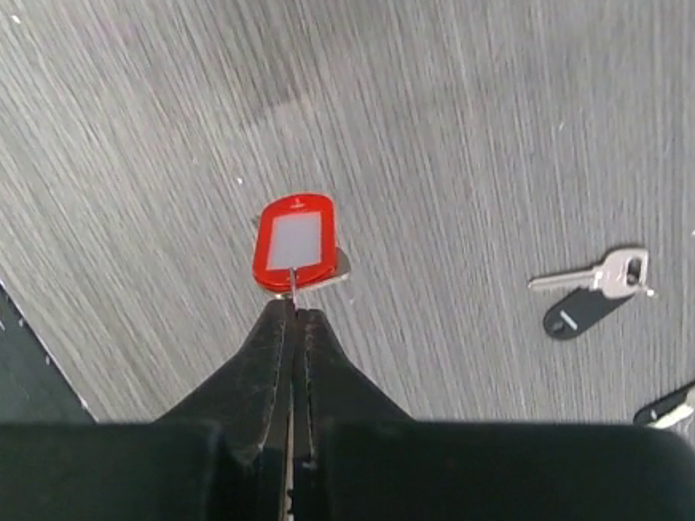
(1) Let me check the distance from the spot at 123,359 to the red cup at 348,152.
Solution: Not in the image
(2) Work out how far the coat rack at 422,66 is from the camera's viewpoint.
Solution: No coat rack visible
(3) At what distance from the camera does the black key at 585,293 appear?
Solution: 11.5 inches
(4) Compare the depth of the red key and the spot at 129,255. Which is farther?
Solution: The spot at 129,255
(5) Depth check: which is nearer the camera, the spot at 182,177 or the spot at 582,418?
Solution: The spot at 182,177
